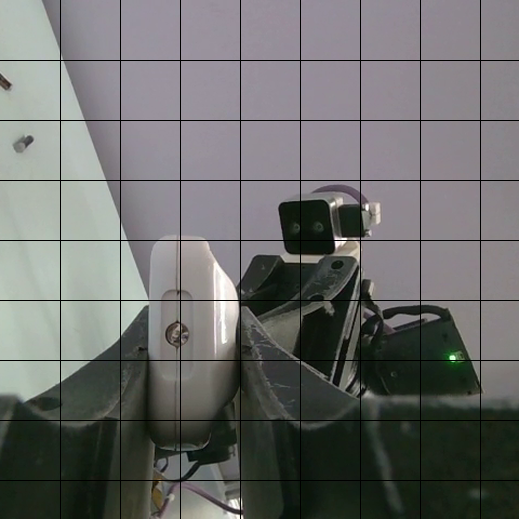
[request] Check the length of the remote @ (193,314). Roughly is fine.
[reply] ~0.05 meters
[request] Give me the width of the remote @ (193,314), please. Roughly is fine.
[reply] ~0.02 meters
